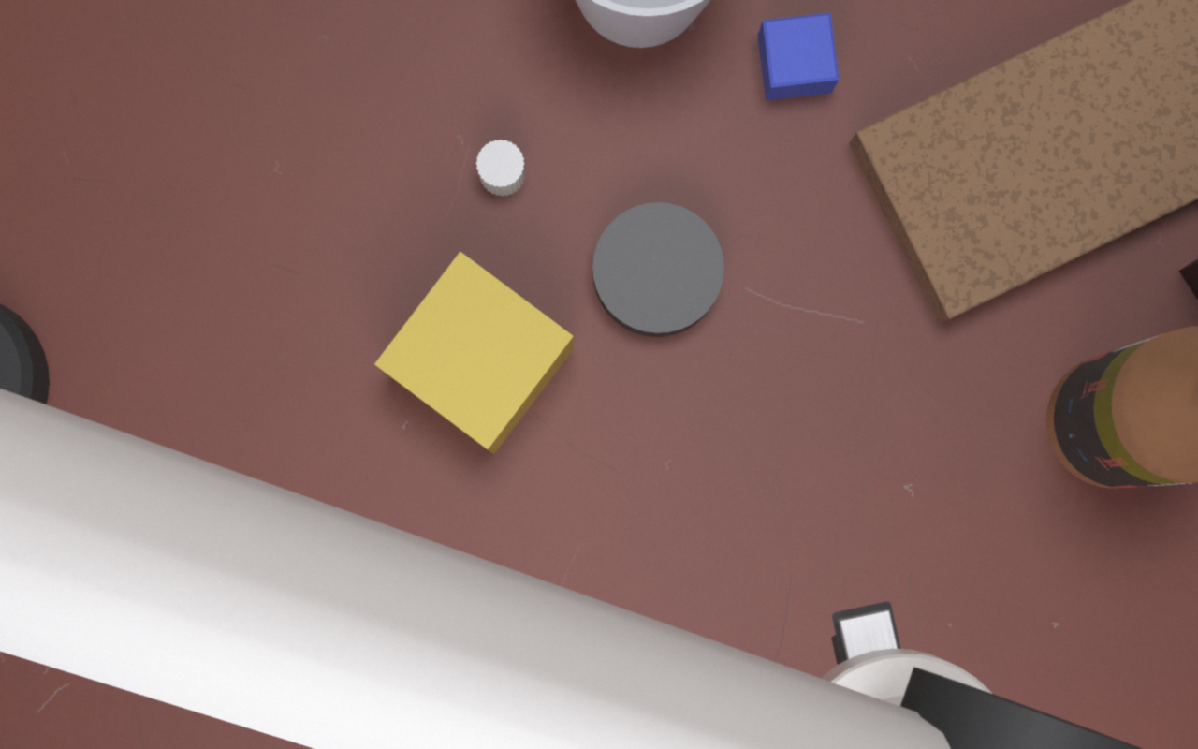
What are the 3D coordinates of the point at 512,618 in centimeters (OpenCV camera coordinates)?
(-1.7, 4.8, 39.8)

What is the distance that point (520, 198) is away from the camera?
91.4 cm

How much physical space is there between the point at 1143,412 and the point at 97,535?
0.497 m

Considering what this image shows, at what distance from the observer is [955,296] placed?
2.901ft

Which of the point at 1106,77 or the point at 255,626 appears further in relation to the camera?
the point at 1106,77

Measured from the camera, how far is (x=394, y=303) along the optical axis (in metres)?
0.910

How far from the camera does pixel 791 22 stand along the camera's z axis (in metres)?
0.890

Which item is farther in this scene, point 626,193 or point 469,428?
point 626,193

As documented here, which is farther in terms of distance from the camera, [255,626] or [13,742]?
[13,742]

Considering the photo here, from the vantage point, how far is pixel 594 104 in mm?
917

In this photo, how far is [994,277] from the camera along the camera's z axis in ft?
2.903

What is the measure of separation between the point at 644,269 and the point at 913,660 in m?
0.327

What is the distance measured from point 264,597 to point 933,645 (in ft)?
1.867

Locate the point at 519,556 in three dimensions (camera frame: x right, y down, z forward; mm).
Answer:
(-35, 81, 902)

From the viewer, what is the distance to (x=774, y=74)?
0.888m

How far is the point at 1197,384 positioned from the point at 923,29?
251 millimetres

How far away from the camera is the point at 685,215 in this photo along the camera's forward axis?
0.893m
